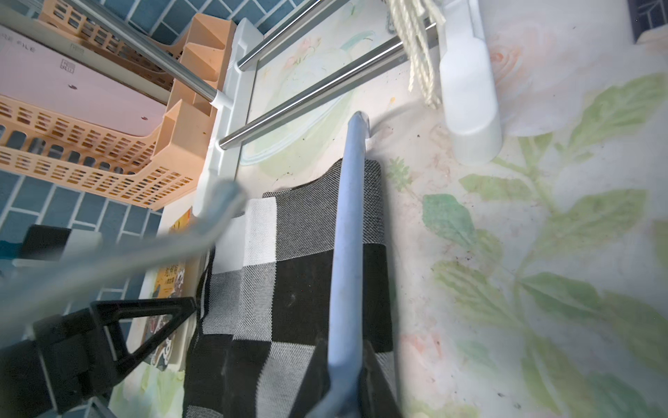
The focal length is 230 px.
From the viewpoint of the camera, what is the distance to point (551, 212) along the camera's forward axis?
151mm

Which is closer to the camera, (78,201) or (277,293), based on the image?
(277,293)

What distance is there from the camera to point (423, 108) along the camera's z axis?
0.743 ft

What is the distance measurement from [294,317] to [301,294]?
0.020 metres

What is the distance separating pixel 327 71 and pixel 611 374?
37.6 centimetres

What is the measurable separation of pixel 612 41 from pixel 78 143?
776 mm

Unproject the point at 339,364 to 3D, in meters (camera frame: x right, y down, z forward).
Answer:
(0.001, 0.044, 0.076)

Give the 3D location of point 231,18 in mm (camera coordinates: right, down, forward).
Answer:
(-228, -400, 506)

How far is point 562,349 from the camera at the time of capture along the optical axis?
13.1cm

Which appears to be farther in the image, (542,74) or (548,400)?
(542,74)

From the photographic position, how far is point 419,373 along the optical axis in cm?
16.7

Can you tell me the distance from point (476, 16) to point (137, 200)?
0.672 metres

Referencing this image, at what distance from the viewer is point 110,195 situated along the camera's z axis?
509 millimetres

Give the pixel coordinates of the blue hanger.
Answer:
(347,253)

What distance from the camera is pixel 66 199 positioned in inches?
19.25

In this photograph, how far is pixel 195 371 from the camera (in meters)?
0.292

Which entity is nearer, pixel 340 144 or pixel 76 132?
pixel 340 144

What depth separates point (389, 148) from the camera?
23.6 centimetres
